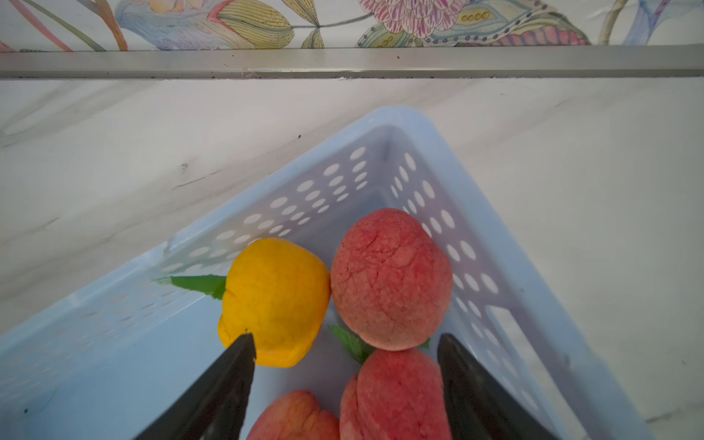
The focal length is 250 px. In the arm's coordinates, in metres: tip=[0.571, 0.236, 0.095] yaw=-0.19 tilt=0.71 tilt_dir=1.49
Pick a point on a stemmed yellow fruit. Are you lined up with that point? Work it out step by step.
Stemmed yellow fruit: at (277, 285)
Spot straight below the gripper: (349, 339)
Offset right in the picture ≈ -0.033 m
Offset up in the picture ≈ 0.022 m
Picture right, in the arm's axes = (cos(yaw), sin(yaw)) = (cos(-0.19), sin(-0.19)) = (0.982, -0.189)
Picture up, in the arm's axes = (-sin(yaw), cos(yaw)) = (0.189, 0.982)
Move = offset right × picture right + offset up × picture up = -0.033 × (0.982, -0.189) + 0.022 × (0.189, 0.982) = (-0.028, 0.028) m
Target = tip + move = (0.571, 0.236) + (-0.028, 0.028) = (0.543, 0.264) m
Length of the move = √((-0.028)² + 0.028²) = 0.040 m
Lined up (within 0.02 m)? 0.040 ≥ 0.02, so no
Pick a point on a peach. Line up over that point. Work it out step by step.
Peach: at (392, 271)
Spot straight below the gripper: (349, 339)
Offset right in the picture ≈ 0.020 m
Offset up in the picture ≈ 0.028 m
Picture right, in the arm's axes = (cos(yaw), sin(yaw)) = (cos(-0.19), sin(-0.19)) = (0.982, -0.189)
Picture up, in the arm's axes = (-sin(yaw), cos(yaw)) = (0.189, 0.982)
Move = offset right × picture right + offset up × picture up = 0.020 × (0.982, -0.189) + 0.028 × (0.189, 0.982) = (0.025, 0.024) m
Target = tip + move = (0.571, 0.236) + (0.025, 0.024) = (0.596, 0.260) m
Length of the move = √(0.025² + 0.024²) = 0.035 m
Already lined up (within 0.02 m)? 0.035 ≥ 0.02, so no
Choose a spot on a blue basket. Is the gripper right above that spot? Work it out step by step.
Blue basket: at (103, 358)
Spot straight below the gripper: (349, 339)
Offset right in the picture ≈ -0.173 m
Offset up in the picture ≈ -0.026 m
Picture right, in the arm's axes = (cos(yaw), sin(yaw)) = (cos(-0.19), sin(-0.19)) = (0.982, -0.189)
Picture up, in the arm's axes = (-sin(yaw), cos(yaw)) = (0.189, 0.982)
Move = offset right × picture right + offset up × picture up = -0.173 × (0.982, -0.189) + (-0.026) × (0.189, 0.982) = (-0.175, 0.007) m
Target = tip + move = (0.571, 0.236) + (-0.175, 0.007) = (0.396, 0.243) m
Length of the move = √((-0.175)² + 0.007²) = 0.175 m
Lined up (within 0.02 m)? 0.175 ≥ 0.02, so no
